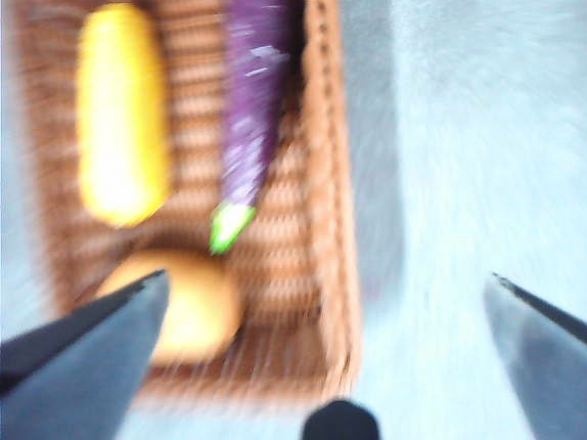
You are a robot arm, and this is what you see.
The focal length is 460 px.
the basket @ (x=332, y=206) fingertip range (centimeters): 11.4
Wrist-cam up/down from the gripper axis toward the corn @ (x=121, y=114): up
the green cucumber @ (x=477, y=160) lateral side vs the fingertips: Can't see any green cucumber
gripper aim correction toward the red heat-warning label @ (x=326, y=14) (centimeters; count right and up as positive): No red heat-warning label in this image
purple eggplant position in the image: (x=257, y=72)
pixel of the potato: (x=185, y=302)
